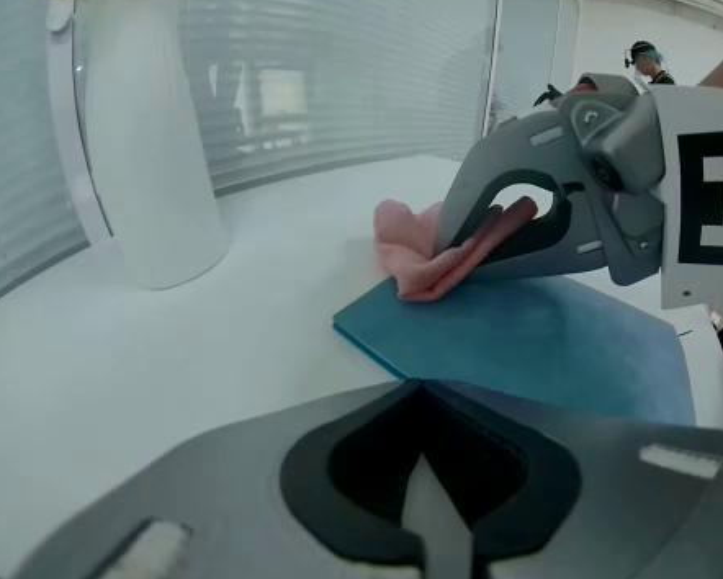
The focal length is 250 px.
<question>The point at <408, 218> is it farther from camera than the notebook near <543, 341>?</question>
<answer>Yes.</answer>
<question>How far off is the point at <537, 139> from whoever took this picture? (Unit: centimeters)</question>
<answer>8.7 centimeters.</answer>
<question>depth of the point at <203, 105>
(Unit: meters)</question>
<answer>0.283 meters.</answer>
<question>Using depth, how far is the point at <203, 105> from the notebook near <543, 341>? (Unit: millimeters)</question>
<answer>481 millimeters.</answer>
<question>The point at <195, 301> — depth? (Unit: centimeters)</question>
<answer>17.4 centimeters.</answer>
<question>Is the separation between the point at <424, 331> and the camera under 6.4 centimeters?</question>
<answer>No.</answer>
